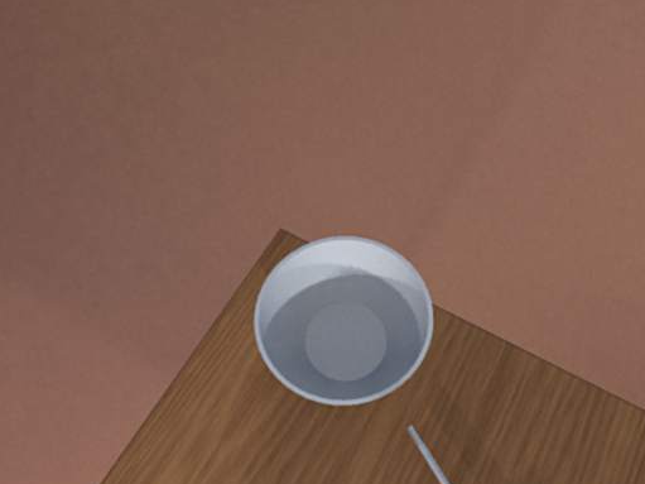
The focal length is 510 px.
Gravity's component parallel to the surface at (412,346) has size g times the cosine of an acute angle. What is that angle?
23°
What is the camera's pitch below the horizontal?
61°
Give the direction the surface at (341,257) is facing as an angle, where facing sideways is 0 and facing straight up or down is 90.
22°
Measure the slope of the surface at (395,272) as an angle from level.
69°
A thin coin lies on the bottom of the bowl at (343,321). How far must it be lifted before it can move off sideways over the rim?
4.2 centimetres
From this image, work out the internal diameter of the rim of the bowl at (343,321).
8.3 centimetres
